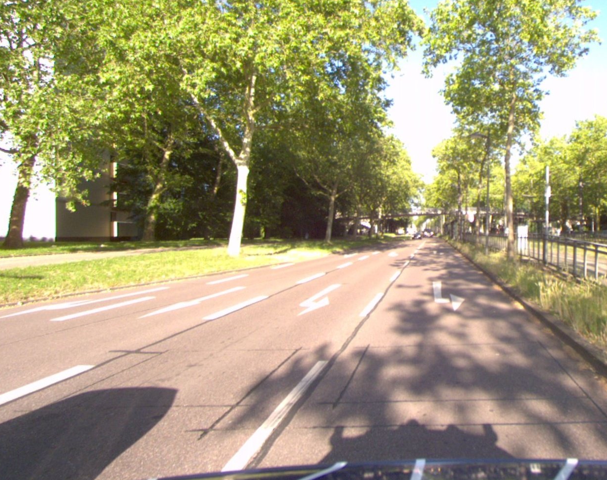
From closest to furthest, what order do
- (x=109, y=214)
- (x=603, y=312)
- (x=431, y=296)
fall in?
(x=603, y=312) < (x=431, y=296) < (x=109, y=214)

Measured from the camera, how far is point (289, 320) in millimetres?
9344

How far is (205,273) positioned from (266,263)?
14.7 ft

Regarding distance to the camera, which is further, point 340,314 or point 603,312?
point 340,314

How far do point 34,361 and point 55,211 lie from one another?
1449 inches

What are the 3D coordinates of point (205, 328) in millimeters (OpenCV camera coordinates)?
(-1674, 1641, 9145)

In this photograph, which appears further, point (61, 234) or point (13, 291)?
point (61, 234)

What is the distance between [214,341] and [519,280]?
647 cm

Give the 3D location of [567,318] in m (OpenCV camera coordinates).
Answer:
(4.04, 1.22, 6.13)

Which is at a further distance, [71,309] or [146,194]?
[146,194]

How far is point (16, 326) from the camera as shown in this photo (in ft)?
34.8

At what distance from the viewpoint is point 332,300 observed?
11.6 m

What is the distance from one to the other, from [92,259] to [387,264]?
1246cm

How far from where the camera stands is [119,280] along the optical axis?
16.2m

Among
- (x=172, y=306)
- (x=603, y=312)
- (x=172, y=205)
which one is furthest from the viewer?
(x=172, y=205)

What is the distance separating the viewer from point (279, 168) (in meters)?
52.0

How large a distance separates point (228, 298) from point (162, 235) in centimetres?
2726

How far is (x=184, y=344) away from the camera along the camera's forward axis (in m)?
7.99

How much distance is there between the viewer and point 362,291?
495 inches

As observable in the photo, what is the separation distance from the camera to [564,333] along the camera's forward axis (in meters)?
5.74

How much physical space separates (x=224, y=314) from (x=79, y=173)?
1200 cm

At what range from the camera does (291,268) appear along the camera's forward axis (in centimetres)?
2220

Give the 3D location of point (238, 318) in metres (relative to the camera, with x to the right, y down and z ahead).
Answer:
(-1.20, 1.60, 9.90)
